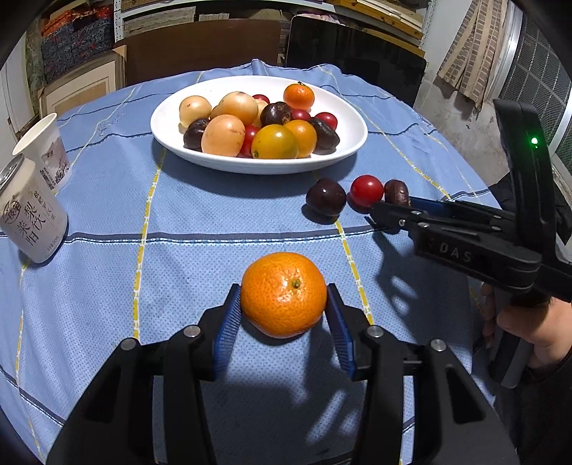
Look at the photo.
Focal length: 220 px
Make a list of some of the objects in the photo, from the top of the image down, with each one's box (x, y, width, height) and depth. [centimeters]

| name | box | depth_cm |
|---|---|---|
| white oval plate | [151, 75, 217, 100] | 24.0 |
| beige round fruit | [218, 92, 41, 34] | 17.2 |
| beige round fruit | [179, 96, 33, 32] | 19.4 |
| dark purple fruit | [260, 102, 33, 25] | 19.6 |
| red cherry tomato | [291, 109, 20, 12] | 21.8 |
| red cherry tomato | [315, 112, 23, 19] | 23.0 |
| beige round fruit | [201, 114, 44, 43] | 15.8 |
| dark purple fruit | [309, 117, 31, 34] | 20.4 |
| dark purple fruit | [184, 118, 25, 33] | 18.3 |
| red cherry tomato | [239, 125, 20, 33] | 18.0 |
| dark purple fruit | [306, 178, 40, 39] | 16.2 |

